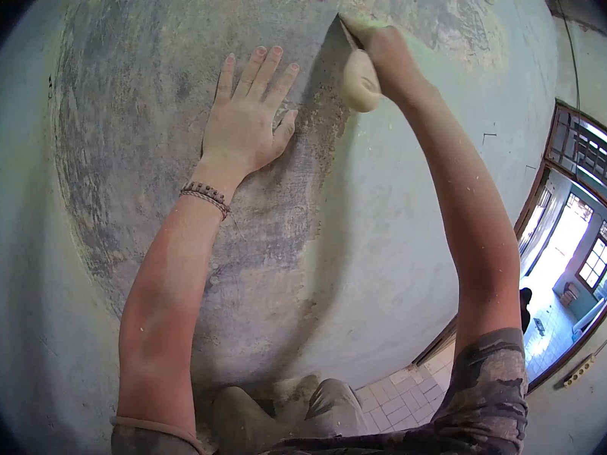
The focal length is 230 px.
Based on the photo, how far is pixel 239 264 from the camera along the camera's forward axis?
1.262 ft

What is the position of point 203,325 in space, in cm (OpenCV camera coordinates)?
(-21.6, 20.9, 43.5)

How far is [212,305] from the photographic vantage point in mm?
413

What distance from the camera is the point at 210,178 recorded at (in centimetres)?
23.1

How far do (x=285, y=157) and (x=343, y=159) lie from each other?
9.4 cm

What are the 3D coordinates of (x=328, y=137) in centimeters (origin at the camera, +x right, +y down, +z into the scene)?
(3.6, -13.0, 31.7)

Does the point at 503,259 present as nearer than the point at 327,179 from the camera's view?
Yes

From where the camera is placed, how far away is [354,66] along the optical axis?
0.500 feet

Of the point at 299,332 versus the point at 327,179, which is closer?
the point at 327,179

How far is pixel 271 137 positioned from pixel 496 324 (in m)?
0.305

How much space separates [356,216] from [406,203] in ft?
0.394

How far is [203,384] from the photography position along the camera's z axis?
60.1 centimetres

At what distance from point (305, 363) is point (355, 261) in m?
0.499

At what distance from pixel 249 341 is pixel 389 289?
1.340ft

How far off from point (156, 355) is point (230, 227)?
0.221 metres

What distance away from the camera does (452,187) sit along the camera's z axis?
7.15 inches

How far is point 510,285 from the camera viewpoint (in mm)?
147

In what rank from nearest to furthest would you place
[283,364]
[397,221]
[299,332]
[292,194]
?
1. [292,194]
2. [397,221]
3. [299,332]
4. [283,364]

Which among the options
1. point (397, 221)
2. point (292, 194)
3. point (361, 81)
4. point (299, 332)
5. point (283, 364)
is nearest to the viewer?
point (361, 81)

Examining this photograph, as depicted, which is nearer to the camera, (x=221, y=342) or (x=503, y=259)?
(x=503, y=259)

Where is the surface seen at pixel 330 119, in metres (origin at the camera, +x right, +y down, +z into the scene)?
(0.038, -0.153, 0.303)

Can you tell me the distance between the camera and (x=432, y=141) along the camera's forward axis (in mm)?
186

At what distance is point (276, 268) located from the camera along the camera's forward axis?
41.9cm
